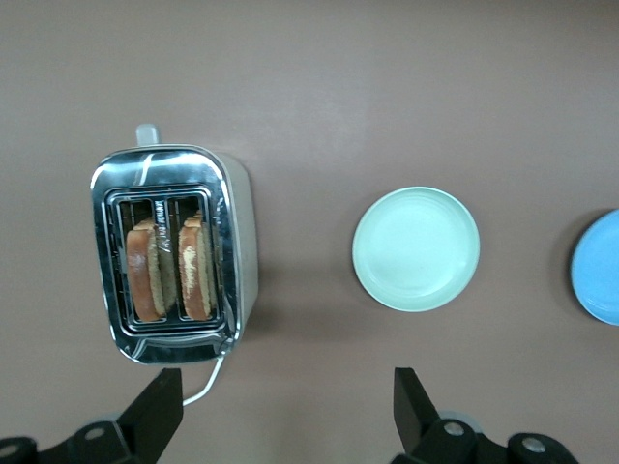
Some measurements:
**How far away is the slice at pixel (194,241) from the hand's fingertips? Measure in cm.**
Around 24.2 cm to the slice at pixel (194,241).

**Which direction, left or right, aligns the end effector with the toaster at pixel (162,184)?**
Left, I think.

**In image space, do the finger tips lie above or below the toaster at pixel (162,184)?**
In the camera image, the finger tips are below the toaster at pixel (162,184).

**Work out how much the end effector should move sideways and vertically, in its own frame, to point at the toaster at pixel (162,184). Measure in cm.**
The gripper should go 14.9 cm to the left and 9.7 cm up.

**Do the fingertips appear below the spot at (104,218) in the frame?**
Yes.

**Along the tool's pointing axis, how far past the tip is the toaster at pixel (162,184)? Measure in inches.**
Roughly 9.4 in.

